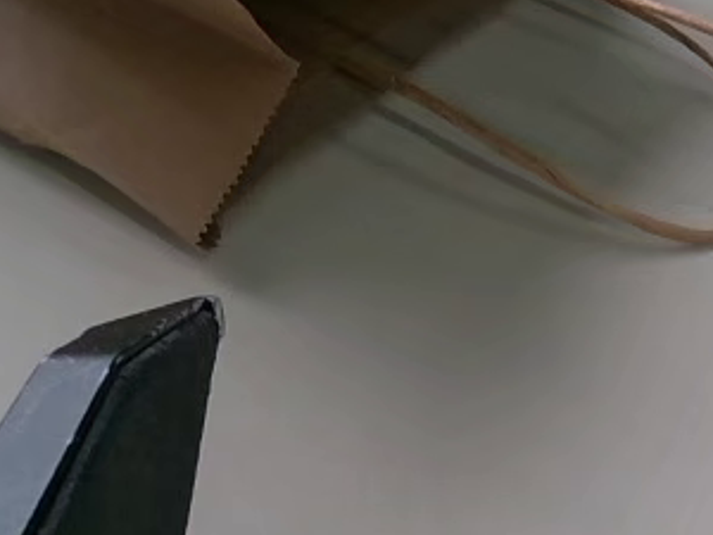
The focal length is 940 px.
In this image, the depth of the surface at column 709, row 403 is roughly 7.2 inches.
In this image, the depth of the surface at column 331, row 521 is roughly 6.5 inches.
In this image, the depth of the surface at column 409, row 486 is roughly 6.7 inches.
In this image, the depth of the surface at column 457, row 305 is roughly 7.8 inches.
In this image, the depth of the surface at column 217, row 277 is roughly 7.9 inches.
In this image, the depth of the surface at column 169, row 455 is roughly 3.5 inches.
